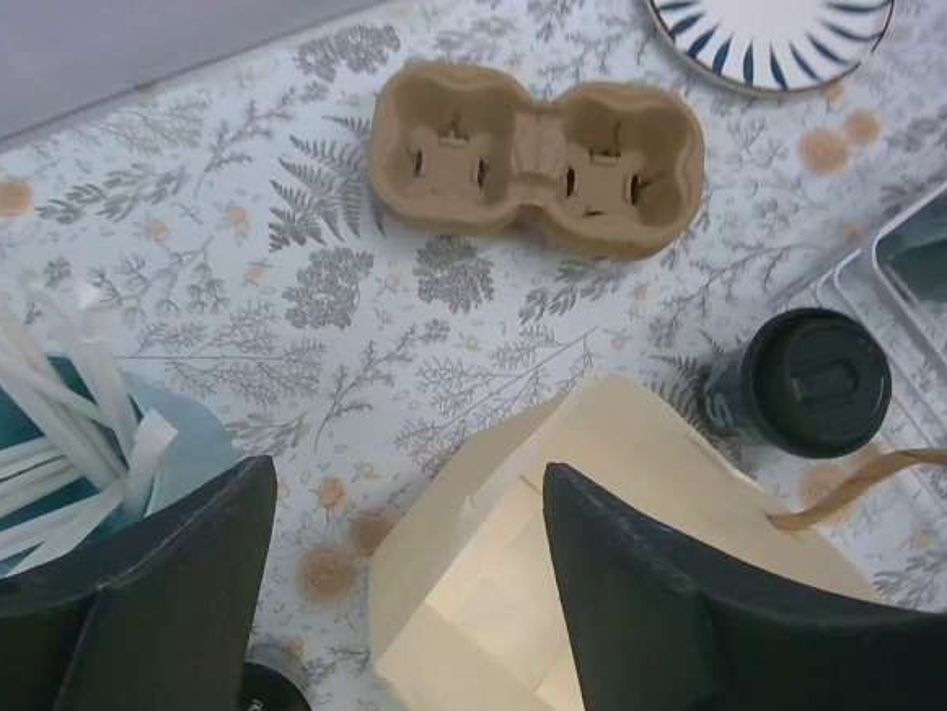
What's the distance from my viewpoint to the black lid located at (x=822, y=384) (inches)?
14.3in

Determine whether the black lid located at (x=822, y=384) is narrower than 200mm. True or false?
true

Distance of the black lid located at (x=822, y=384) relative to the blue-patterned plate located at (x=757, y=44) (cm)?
30.1cm

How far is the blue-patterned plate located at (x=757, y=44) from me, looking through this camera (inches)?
19.5in

